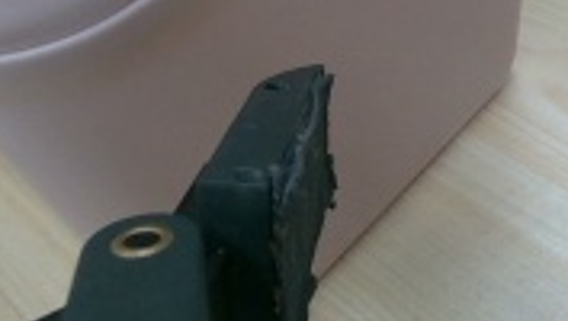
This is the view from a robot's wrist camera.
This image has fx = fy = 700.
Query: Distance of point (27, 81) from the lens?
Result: Roughly 0.110 m
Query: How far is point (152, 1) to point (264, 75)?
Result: Roughly 0.027 m
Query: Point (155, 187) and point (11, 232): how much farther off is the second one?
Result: Roughly 0.119 m
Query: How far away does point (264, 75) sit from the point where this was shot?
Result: Roughly 0.128 m
